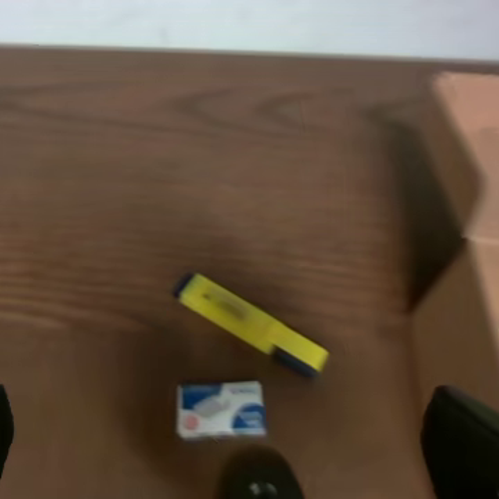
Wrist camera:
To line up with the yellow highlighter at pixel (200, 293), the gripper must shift left.
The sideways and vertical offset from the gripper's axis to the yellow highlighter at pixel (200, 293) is 1.0 centimetres to the left and 10.0 centimetres down.
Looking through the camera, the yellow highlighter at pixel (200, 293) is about 32.7 centimetres away.
